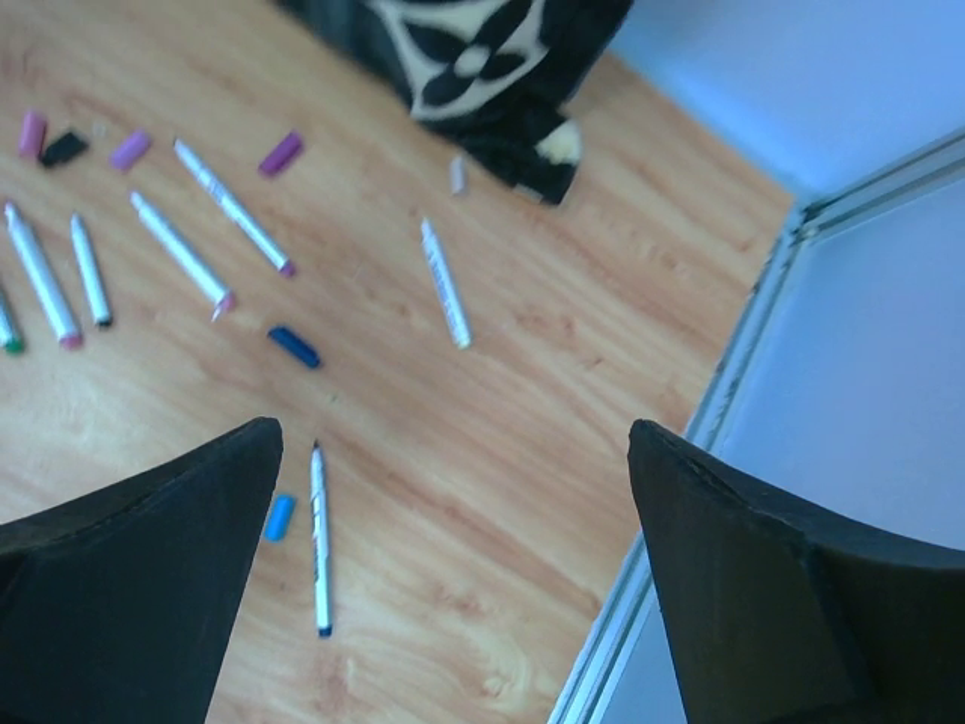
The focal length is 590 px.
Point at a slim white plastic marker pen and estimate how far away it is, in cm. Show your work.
Position in the image: (178, 248)
Opposite edges: (146, 199), (226, 311)
Apparent span = sqrt((226 - 146)**2 + (311 - 199)**2) = 138 px
Real span ~ 10.1 cm
Distance from the camera = focal length * real span / apparent span = 590 * 10.1 / 138 = 43.2 cm
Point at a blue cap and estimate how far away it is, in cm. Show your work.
Position in the image: (279, 524)
Opposite edges: (272, 541), (287, 495)
Apparent span = sqrt((287 - 272)**2 + (541 - 495)**2) = 48 px
Real span ~ 3.2 cm
Distance from the camera = focal length * real span / apparent span = 590 * 3.2 / 48 = 39.3 cm
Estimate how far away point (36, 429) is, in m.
0.385
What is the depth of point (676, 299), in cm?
53.9
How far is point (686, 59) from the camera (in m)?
0.562
